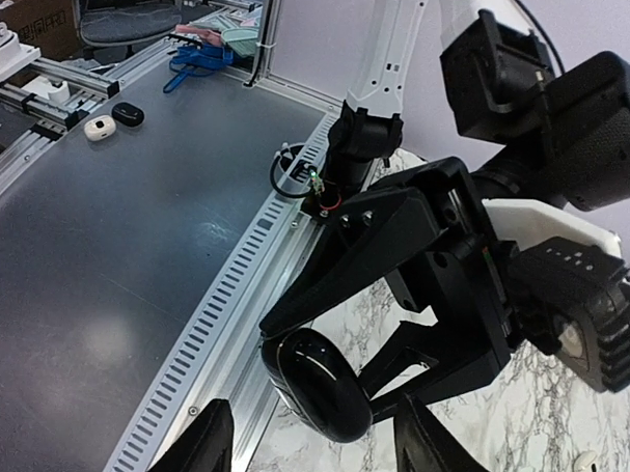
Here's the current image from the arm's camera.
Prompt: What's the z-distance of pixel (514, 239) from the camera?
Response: Somewhere near 14 centimetres.

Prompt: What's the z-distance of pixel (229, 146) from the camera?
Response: Somewhere near 55 centimetres.

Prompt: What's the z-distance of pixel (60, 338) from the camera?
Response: Somewhere near 32 centimetres.

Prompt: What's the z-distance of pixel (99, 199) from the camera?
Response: Somewhere near 44 centimetres.

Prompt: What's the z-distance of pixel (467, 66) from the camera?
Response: Somewhere near 20 centimetres.

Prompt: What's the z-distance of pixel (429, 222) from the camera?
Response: Somewhere near 13 centimetres.

